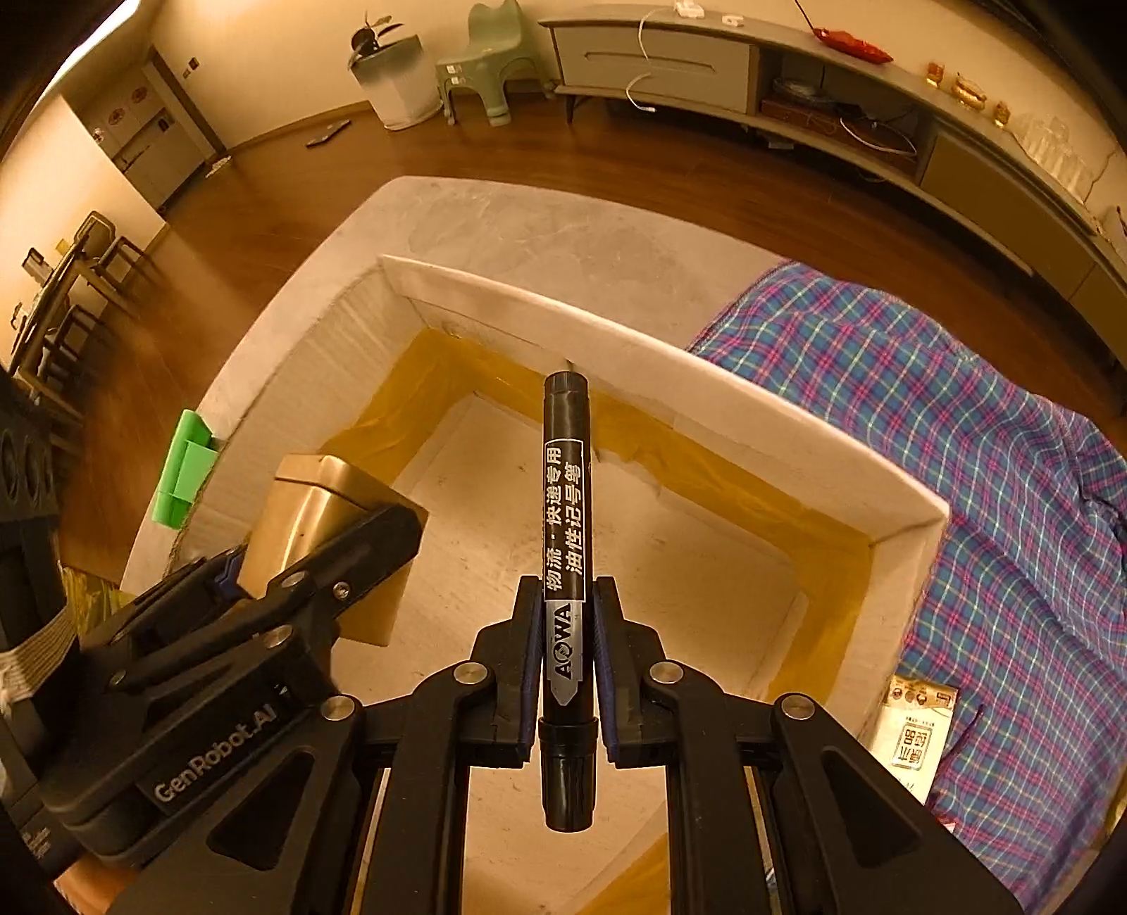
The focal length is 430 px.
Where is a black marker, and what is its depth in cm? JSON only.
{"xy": [569, 726], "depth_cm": 9.5}
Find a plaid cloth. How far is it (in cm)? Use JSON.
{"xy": [898, 363], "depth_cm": 19.9}
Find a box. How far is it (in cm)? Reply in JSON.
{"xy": [757, 512], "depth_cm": 15.6}
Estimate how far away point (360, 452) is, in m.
0.20
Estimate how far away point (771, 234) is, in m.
0.86
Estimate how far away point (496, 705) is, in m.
0.07
